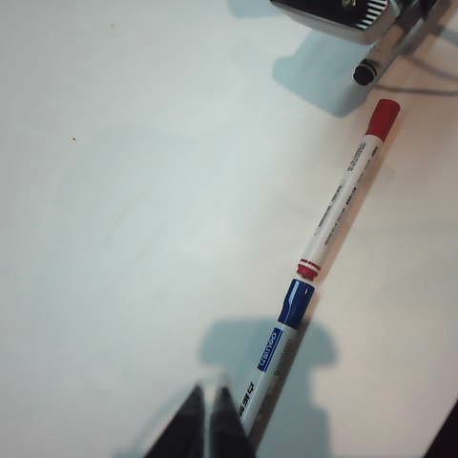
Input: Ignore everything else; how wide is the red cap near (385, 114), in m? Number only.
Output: 0.017
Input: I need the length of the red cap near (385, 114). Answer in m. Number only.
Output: 0.029
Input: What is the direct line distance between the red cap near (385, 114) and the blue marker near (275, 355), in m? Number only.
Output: 0.188
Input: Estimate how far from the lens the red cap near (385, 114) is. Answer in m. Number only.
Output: 0.315
